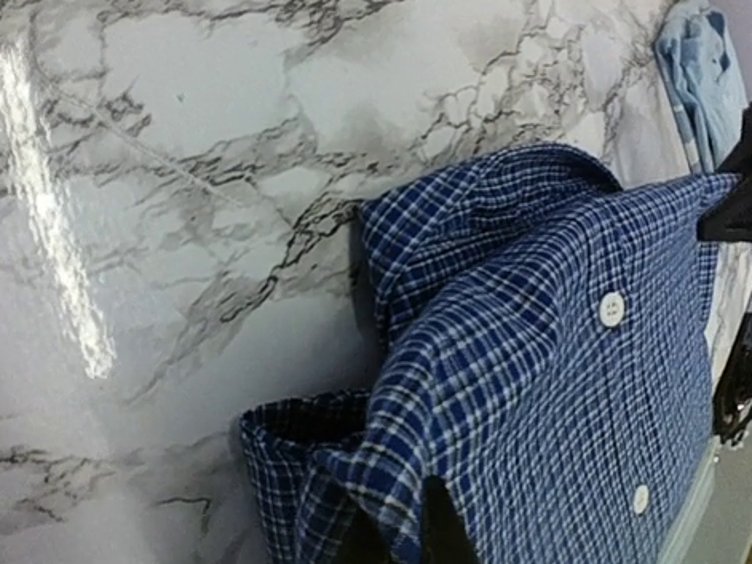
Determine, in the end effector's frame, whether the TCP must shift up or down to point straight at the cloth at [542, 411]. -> Down.
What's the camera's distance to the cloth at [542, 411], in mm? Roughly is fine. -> 154 mm.
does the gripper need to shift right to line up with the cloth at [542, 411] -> Yes.
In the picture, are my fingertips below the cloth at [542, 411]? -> Yes.
